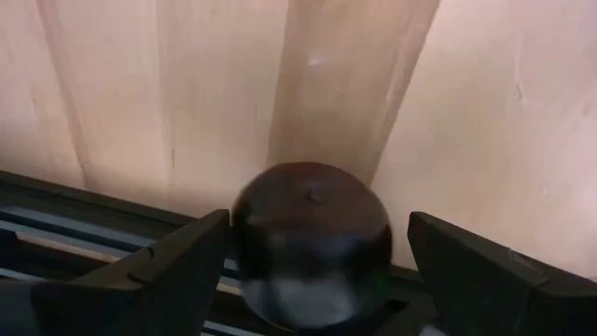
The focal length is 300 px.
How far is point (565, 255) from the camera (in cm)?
12.4
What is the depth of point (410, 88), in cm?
10.0
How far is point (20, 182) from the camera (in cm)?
14.5
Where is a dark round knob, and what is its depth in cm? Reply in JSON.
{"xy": [310, 234], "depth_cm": 9.7}
